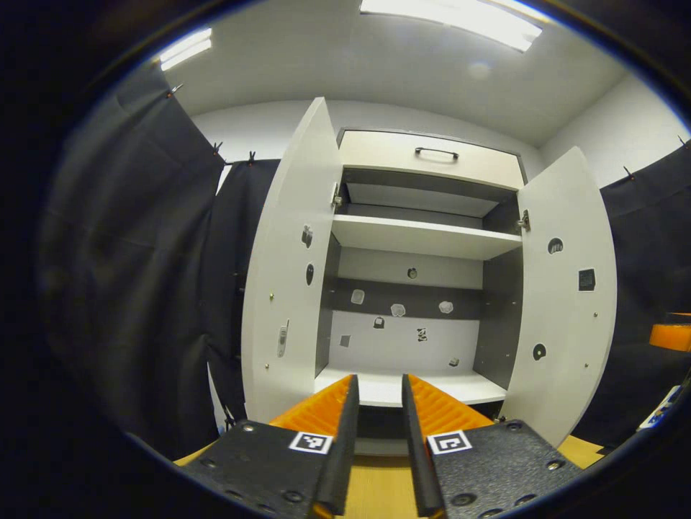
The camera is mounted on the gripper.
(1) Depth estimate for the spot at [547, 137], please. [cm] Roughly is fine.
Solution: Somewhere near 124 centimeters.
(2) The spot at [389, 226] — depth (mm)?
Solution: Approximately 487 millimeters.
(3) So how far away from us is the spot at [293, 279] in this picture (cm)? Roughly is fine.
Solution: The camera is 32 centimeters from the spot at [293, 279].
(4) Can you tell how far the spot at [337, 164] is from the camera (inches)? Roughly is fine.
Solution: The spot at [337, 164] sits about 19 inches away.
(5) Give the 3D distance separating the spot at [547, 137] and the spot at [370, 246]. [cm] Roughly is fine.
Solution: Around 227 centimeters.
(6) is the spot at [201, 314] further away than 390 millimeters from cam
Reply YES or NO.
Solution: YES
